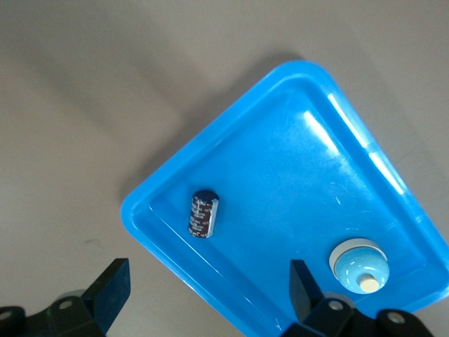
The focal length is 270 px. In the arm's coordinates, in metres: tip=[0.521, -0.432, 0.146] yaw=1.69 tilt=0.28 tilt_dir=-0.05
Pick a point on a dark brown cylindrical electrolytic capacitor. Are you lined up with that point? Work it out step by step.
Dark brown cylindrical electrolytic capacitor: at (205, 201)
Going straight down, the gripper lands at: (223, 178)
Gap right in the image ≈ -0.018 m
Gap up in the image ≈ -0.016 m
Image right, in the arm's axes = (cos(yaw), sin(yaw)) = (cos(1.69), sin(1.69)) = (-0.119, 0.993)
Image up, in the arm's axes = (-sin(yaw), cos(yaw)) = (-0.993, -0.119)
Move = gap right * image right + gap up * image up = -0.018 * (-0.119, 0.993) + (-0.016) * (-0.993, -0.119) = (0.018, -0.016) m
Goal = tip + move = (0.521, -0.432) + (0.018, -0.016) = (0.539, -0.448) m
Distance to move = sqrt(0.018^2 + (-0.016)^2) = 0.024 m
Lined up (within 0.02 m)? 0.024 >= 0.02, so no
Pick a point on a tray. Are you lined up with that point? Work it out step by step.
Tray: at (299, 175)
Going straight down, the gripper lands at: (223, 178)
Gap right in the image ≈ 0.085 m
Gap up in the image ≈ 0.004 m
Image right, in the arm's axes = (cos(yaw), sin(yaw)) = (cos(1.69), sin(1.69)) = (-0.119, 0.993)
Image up, in the arm's axes = (-sin(yaw), cos(yaw)) = (-0.993, -0.119)
Move = gap right * image right + gap up * image up = 0.085 * (-0.119, 0.993) + 0.004 * (-0.993, -0.119) = (-0.014, 0.084) m
Goal = tip + move = (0.521, -0.432) + (-0.014, 0.084) = (0.507, -0.348) m
Distance to move = sqrt((-0.014)^2 + 0.084^2) = 0.085 m
Lined up (within 0.02 m)? 0.085 >= 0.02, so no
